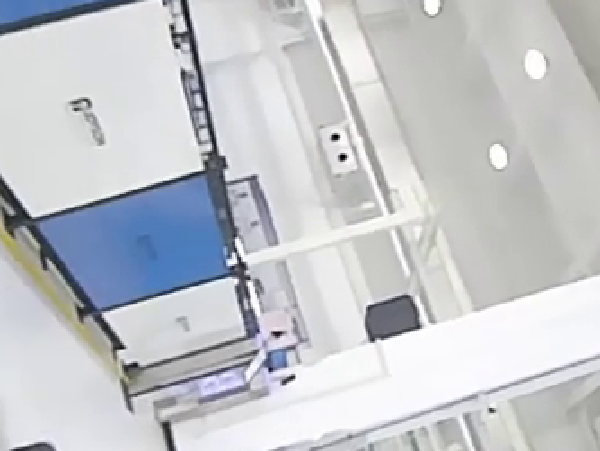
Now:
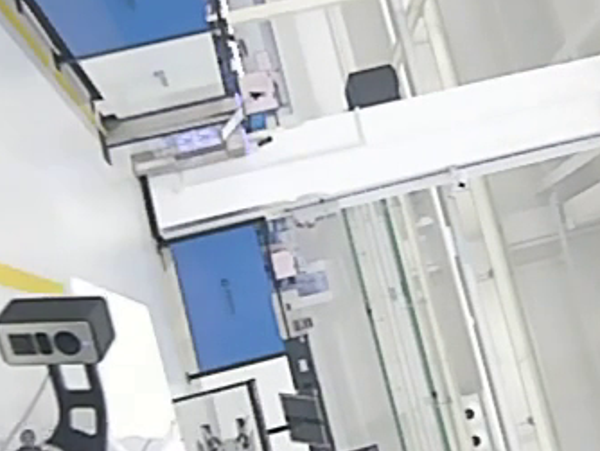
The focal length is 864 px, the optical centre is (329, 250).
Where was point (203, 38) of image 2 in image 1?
[225, 282]
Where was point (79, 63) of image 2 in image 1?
[103, 315]
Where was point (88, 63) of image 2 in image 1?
[111, 314]
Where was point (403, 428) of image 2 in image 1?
out of view
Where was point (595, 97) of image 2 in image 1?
out of view
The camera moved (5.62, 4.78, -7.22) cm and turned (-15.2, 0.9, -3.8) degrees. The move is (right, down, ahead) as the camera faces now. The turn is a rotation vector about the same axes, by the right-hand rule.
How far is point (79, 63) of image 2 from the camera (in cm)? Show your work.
Same point in image 1: (103, 315)
Lens distortion: small
With the camera's turn undone = (103, 315) rotated by (15.2, -0.9, 3.8) degrees = (88, 67)
Shift in x = 88 − 79 = 9 px, too small to triangulate
Estimated depth ≈ 547.2 cm
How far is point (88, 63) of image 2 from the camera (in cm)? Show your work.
Same point in image 1: (111, 314)
Lens distortion: small
With the camera's turn undone = (111, 314) rotated by (15.2, -0.9, 3.8) degrees = (96, 67)
Shift in x = 96 − 88 = 8 px, too small to triangulate
Estimated depth ≈ 549.7 cm
